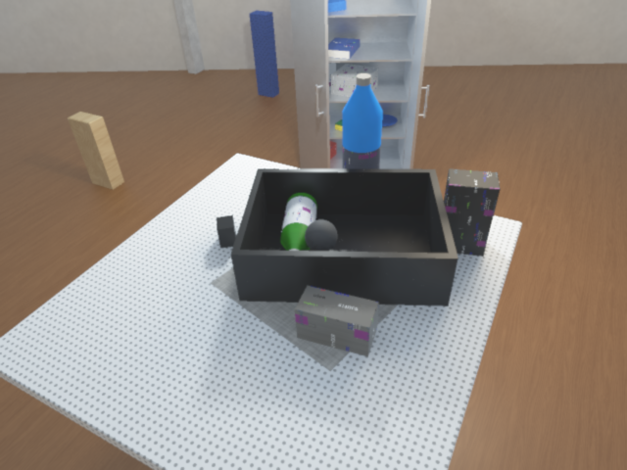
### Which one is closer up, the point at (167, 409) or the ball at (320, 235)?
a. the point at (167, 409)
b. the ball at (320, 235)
a

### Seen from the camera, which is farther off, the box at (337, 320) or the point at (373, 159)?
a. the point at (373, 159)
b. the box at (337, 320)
a

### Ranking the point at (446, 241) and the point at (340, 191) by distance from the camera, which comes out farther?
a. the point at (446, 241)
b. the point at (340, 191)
b

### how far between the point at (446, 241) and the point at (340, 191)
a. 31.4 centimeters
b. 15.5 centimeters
a

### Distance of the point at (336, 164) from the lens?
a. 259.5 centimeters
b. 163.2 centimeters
a

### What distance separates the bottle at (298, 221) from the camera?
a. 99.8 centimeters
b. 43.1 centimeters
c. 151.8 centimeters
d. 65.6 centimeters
a

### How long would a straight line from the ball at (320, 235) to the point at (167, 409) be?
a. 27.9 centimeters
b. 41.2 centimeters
b

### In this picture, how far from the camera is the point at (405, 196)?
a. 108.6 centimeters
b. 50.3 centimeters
a

